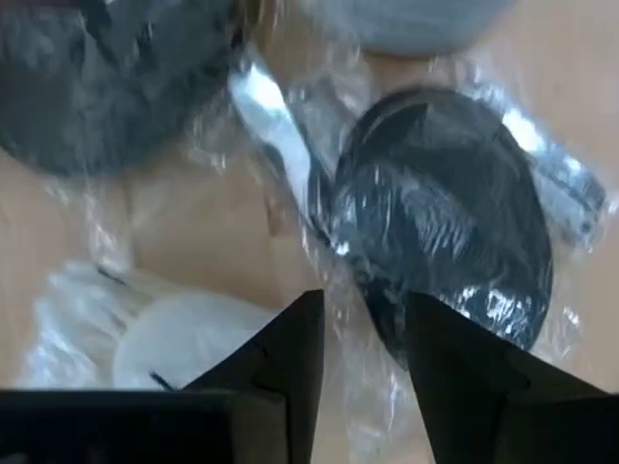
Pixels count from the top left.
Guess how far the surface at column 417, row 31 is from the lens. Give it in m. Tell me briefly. It's 0.135 m away.
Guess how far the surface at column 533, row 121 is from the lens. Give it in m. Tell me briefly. It's 0.160 m away.
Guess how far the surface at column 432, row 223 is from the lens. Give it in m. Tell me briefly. It's 0.132 m away.
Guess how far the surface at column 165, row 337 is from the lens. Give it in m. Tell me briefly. It's 0.116 m away.
